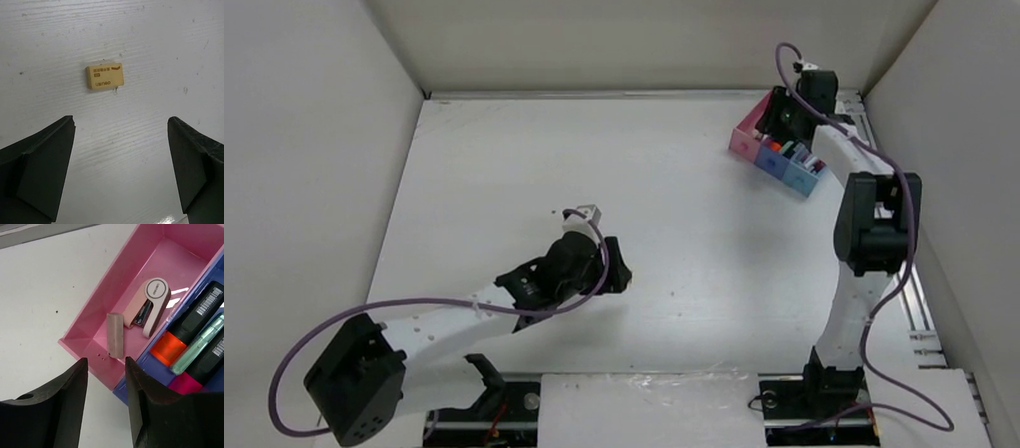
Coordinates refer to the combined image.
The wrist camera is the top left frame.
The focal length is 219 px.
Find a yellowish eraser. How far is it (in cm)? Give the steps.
Location: (105, 77)
Edge pixels: (86, 78), (123, 75)
Size in the image = √((123 - 86)² + (78 - 75)²) = 37 px
True size ≈ 3.4 cm
Distance from the camera = focal length × true size / size in the image = 219 × 3.4 / 37 = 20.1 cm
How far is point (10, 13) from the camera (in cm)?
17.6
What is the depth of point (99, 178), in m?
0.221
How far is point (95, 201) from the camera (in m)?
0.221
